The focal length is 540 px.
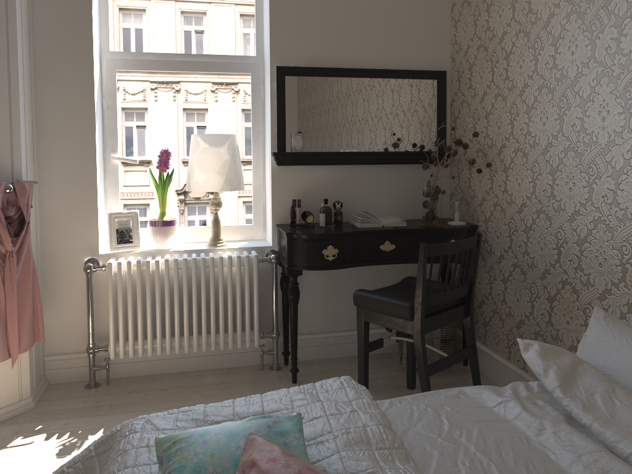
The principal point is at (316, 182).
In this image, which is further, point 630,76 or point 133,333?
point 133,333

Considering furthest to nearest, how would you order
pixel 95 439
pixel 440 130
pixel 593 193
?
pixel 440 130 > pixel 95 439 > pixel 593 193

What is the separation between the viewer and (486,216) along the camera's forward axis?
118 inches

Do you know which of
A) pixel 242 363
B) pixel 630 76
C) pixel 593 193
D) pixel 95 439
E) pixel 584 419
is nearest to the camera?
pixel 584 419

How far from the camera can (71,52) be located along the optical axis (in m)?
2.89

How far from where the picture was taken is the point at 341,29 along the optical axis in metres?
3.21

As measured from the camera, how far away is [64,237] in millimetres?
2925

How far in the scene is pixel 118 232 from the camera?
120 inches

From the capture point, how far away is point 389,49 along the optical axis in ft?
10.8

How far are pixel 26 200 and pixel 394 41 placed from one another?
218 cm

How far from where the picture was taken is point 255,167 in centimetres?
338

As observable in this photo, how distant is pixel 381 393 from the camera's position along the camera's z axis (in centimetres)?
280

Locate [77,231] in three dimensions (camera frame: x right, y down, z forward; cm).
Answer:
(-129, 26, 294)

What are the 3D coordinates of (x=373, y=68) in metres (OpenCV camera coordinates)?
(0.34, -0.67, 3.24)

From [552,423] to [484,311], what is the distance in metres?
1.64

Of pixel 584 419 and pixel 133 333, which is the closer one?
pixel 584 419

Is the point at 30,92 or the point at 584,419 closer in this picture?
the point at 584,419

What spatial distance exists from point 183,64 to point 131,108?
0.40 meters

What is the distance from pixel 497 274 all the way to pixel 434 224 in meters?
0.42

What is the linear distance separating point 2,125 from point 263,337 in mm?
1723

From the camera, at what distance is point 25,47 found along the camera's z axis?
2697mm

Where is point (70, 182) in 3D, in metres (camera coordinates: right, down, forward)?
(-1.32, 0.00, 2.92)

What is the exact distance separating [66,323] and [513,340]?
7.75ft
